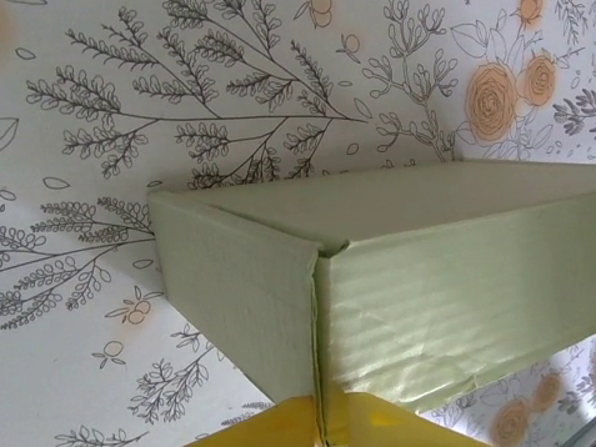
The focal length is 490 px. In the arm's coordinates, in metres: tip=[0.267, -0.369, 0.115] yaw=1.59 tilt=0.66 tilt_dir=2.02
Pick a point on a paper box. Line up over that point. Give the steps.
Paper box: pixel (456, 261)
Going straight down, the gripper lands at: (262, 367)
Error right in the picture ~ 0.032 m
Error up in the picture ~ 0.027 m
Picture right, in the arm's axes = (cos(yaw), sin(yaw)) = (cos(1.59), sin(1.59)) = (-0.019, 1.000)
Picture up, in the arm's axes = (-sin(yaw), cos(yaw)) = (-1.000, -0.019)
Move = error right * picture right + error up * picture up = 0.032 * (-0.019, 1.000) + 0.027 * (-1.000, -0.019) = (-0.028, 0.031) m
Target = tip + move = (0.267, -0.369) + (-0.028, 0.031) = (0.239, -0.338) m
Distance to move = sqrt((-0.028)**2 + 0.031**2) = 0.042 m
Lined up before moving (within 0.02 m)? 0.042 >= 0.02, so no
